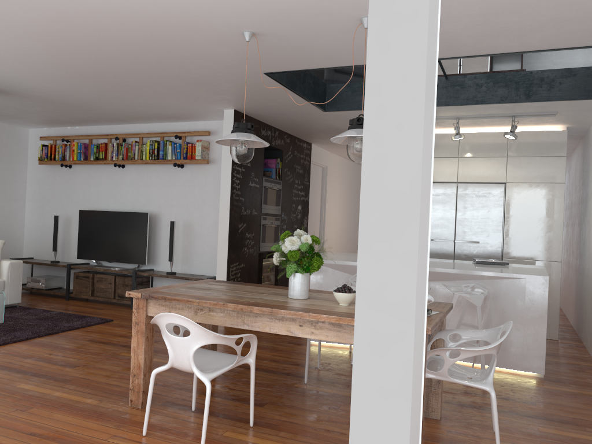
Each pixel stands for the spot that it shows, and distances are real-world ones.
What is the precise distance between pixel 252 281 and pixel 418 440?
580 cm

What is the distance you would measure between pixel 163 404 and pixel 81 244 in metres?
4.62

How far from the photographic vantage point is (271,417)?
3190mm

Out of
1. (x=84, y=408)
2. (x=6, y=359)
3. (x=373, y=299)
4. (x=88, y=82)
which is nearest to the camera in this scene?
(x=373, y=299)

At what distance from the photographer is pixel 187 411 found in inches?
127

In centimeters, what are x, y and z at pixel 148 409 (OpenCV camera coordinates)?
(-82, 104, 284)

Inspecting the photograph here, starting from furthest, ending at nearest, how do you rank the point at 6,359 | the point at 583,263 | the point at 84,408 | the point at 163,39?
1. the point at 583,263
2. the point at 6,359
3. the point at 163,39
4. the point at 84,408

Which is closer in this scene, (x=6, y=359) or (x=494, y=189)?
(x=6, y=359)

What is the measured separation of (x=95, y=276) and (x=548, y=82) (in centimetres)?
596

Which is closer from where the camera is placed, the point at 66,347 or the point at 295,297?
the point at 295,297

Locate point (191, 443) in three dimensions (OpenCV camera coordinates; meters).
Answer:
(-0.57, 1.20, 2.78)

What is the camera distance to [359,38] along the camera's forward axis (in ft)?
11.6

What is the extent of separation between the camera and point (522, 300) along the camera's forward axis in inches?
171

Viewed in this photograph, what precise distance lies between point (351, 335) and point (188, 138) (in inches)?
189

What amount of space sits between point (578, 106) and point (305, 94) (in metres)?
2.72

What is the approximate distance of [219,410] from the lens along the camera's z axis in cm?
328

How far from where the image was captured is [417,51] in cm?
72

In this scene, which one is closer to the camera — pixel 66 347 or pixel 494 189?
pixel 66 347

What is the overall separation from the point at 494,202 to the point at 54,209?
626 centimetres

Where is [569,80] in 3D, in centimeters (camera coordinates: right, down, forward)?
(259, -134, 486)

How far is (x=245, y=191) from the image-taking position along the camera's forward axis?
6.28 m

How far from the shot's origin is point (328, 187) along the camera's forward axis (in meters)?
9.05

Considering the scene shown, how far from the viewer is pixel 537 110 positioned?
5323mm
